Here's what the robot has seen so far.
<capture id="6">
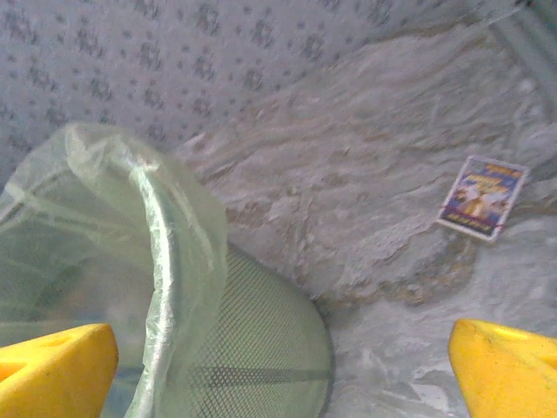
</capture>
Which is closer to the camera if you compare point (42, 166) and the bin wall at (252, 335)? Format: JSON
{"estimate": "bin wall at (252, 335)"}
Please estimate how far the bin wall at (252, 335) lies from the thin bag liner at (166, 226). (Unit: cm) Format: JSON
{"estimate_cm": 10.5}
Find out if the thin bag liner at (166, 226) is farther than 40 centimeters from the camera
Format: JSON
{"estimate": false}
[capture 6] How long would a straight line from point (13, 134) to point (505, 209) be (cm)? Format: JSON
{"estimate_cm": 81.3}
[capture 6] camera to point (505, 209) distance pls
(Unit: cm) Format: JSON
{"estimate_cm": 34.4}
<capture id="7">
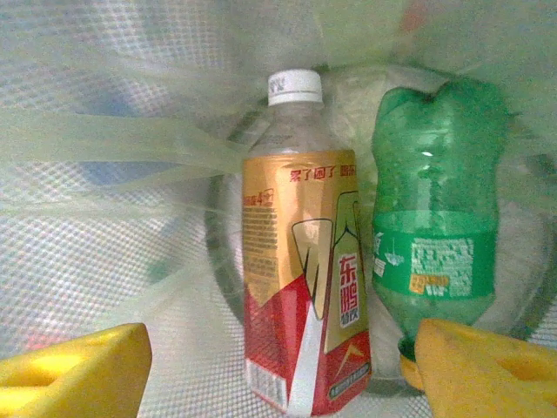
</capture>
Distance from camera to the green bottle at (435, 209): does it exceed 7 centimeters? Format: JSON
{"estimate": true}
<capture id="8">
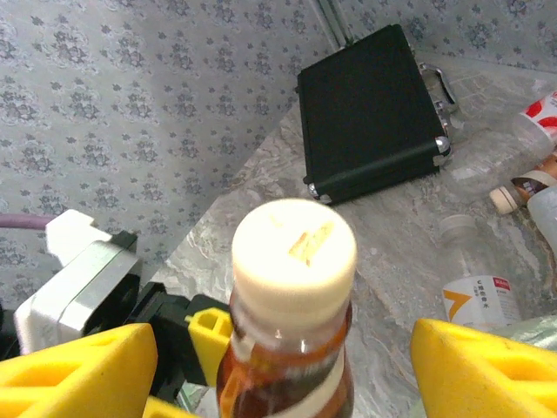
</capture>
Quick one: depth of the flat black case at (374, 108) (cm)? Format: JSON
{"estimate_cm": 52.8}
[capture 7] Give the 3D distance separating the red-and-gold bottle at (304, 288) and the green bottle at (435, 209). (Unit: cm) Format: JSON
{"estimate_cm": 7.2}
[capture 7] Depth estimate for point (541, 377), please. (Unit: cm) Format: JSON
{"estimate_cm": 6.9}
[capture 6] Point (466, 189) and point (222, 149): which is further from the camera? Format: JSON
{"estimate": "point (222, 149)"}
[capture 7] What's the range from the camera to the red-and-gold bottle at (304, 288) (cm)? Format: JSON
{"estimate_cm": 16.8}
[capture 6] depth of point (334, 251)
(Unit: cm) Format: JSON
{"estimate_cm": 43.6}
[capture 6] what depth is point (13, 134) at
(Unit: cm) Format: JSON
{"estimate_cm": 64.4}
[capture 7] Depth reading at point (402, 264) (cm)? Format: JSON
{"estimate_cm": 16.6}
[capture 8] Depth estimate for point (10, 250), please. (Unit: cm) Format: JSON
{"estimate_cm": 58.8}
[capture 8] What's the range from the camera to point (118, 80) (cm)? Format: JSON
{"estimate_cm": 56.4}
